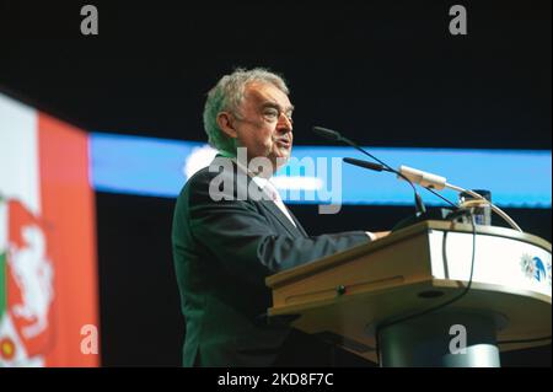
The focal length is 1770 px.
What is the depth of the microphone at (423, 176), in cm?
423.4
